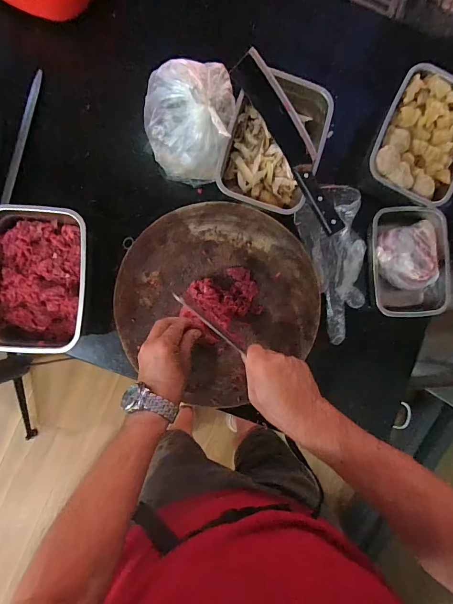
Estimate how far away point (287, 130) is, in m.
0.518
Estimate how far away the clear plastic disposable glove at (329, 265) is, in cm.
60.6
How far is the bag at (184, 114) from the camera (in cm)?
54.0
